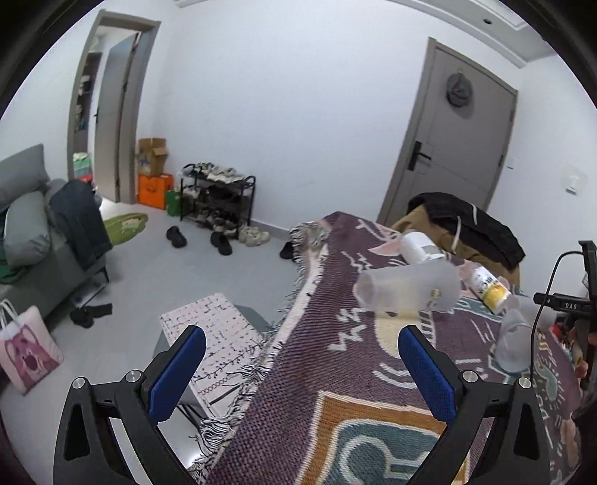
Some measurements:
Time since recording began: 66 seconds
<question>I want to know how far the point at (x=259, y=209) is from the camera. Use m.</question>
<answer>1.92</answer>
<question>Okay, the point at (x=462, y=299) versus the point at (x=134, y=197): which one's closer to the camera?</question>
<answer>point at (x=462, y=299)</answer>
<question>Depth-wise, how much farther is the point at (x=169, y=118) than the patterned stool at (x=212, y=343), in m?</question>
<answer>1.12</answer>
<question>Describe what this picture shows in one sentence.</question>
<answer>A gripper with two blue-padded fingers reaches toward a fringed, patterned cloth holding translucent plastic containers, in a white-walled room with a sofa, a shoe rack and doors.</answer>
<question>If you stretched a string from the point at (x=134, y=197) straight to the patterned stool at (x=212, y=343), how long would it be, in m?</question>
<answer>2.30</answer>
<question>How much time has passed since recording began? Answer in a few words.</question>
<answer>66 seconds</answer>
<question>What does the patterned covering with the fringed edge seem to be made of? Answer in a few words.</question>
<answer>Woven fabric</answer>
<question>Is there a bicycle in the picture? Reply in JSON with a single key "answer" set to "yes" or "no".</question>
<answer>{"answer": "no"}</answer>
